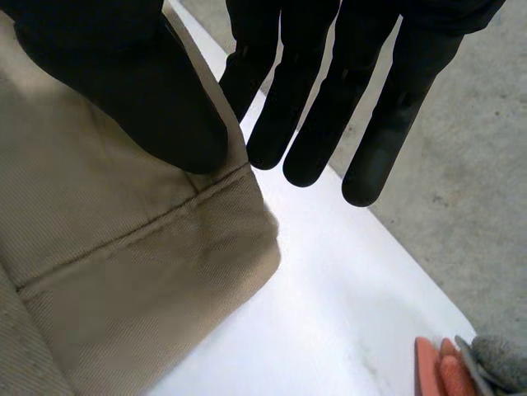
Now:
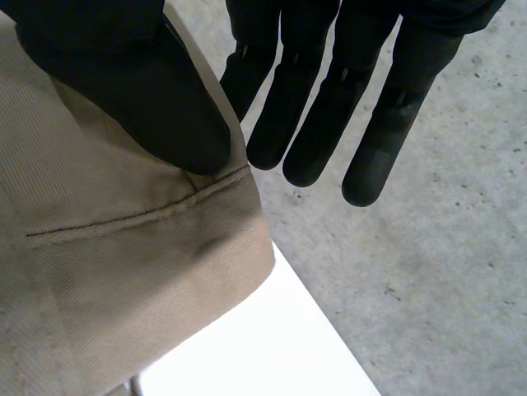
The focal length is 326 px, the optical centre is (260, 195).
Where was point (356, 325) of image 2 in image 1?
[409, 230]
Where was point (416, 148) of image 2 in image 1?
[453, 68]
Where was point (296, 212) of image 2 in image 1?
[349, 142]
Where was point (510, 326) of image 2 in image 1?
out of view
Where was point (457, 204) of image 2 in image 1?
[497, 113]
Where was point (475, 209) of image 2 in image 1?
[515, 115]
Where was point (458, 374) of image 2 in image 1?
[504, 262]
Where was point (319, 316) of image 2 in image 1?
[376, 224]
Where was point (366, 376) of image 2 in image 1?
[420, 269]
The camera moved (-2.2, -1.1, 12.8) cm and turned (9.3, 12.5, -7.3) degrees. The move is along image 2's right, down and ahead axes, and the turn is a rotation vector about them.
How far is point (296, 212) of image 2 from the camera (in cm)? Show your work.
Same point in image 1: (349, 142)
Lens distortion: small
Corrected for the turn = (349, 142) rotated by (-9.3, -12.5, 7.3) degrees = (278, 203)
Parallax in x = 278 - 296 = -18 px
Pixels from centre = 278 - 260 = 18 px
Depth = (focal length * move right - pixels from centre * move ahead) / parallax = (326 * (-2.2) - 18 * 12.8) / (-18) = (-717.2 - 230.4) / (-18) = -947.6 / (-18) = 52.6 cm
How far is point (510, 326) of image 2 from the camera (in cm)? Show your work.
Same point in image 1: out of view, so can't triangulate
Depth by eye ~ 46.6 cm
